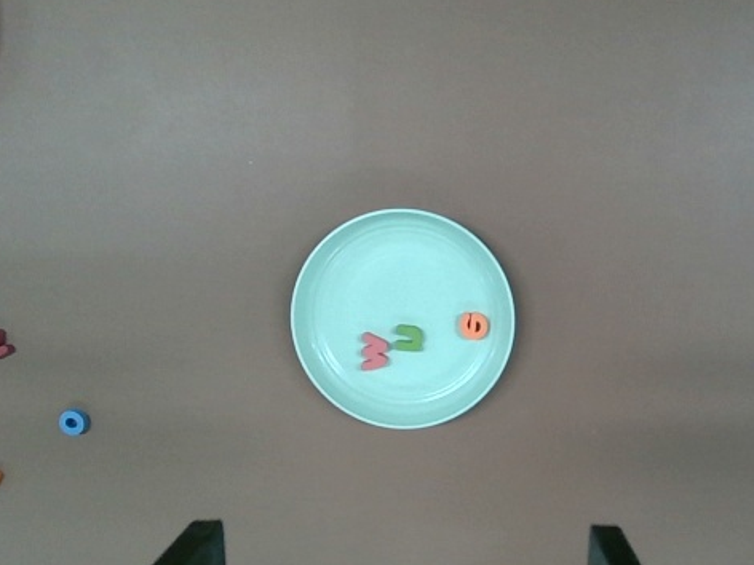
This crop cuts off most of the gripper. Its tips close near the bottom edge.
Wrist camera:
remaining stroke from the gripper tips to the blue plate at pixel (390, 270):
0.404 m
TCP line-up move for the blue plate at pixel (390, 270):
0.042 m left / 0.052 m up
